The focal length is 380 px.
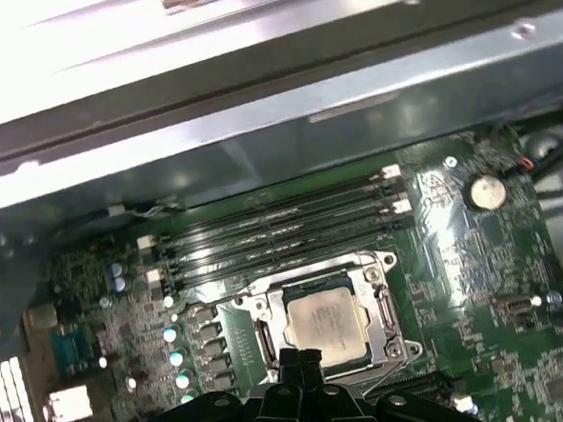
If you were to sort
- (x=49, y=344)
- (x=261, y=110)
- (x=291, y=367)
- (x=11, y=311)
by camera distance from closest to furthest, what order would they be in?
1. (x=261, y=110)
2. (x=291, y=367)
3. (x=11, y=311)
4. (x=49, y=344)

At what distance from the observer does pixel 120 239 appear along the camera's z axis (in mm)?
235

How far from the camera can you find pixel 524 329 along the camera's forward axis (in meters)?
0.223

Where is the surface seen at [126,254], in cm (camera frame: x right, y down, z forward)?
(-9.7, 2.7, 23.4)

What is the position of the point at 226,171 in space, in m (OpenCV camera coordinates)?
(-0.025, -0.018, 0.174)

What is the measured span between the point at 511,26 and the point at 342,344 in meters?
0.180

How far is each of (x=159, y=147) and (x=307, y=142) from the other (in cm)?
8.3

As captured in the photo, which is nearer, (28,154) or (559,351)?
(28,154)

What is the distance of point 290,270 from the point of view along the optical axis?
0.229 metres

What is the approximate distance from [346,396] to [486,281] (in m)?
0.155

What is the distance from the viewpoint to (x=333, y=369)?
8.66 inches

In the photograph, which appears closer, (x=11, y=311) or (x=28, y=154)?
(x=28, y=154)

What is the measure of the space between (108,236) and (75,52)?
0.140 metres

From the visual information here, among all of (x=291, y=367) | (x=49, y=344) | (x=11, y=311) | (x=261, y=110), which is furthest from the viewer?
(x=49, y=344)

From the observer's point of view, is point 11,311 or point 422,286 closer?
point 11,311

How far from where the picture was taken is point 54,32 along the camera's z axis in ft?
0.885

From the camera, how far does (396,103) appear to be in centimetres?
13.6

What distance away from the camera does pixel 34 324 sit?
20.8 cm

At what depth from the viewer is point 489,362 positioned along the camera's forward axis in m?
0.222

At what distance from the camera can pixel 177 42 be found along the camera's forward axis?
0.878 ft

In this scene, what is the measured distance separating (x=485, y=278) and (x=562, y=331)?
5.4 cm

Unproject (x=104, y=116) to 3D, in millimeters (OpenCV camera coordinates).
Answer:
(-40, -21, 85)

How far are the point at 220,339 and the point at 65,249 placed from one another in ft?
0.374
